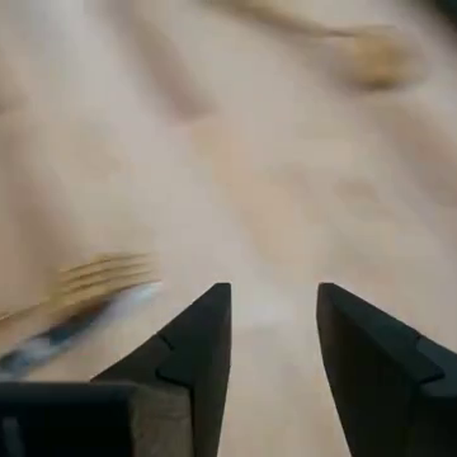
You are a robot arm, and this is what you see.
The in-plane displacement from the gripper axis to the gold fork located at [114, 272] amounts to 8.6 centimeters left and 5.4 centimeters down.
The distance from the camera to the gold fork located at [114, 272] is 24.6 centimeters.
